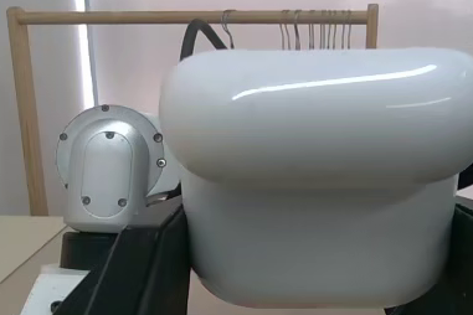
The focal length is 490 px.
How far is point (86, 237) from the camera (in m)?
0.272
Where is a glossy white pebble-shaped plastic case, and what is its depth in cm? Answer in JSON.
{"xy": [320, 159], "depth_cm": 7.4}
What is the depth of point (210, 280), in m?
0.095
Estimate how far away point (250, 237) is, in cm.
8.9
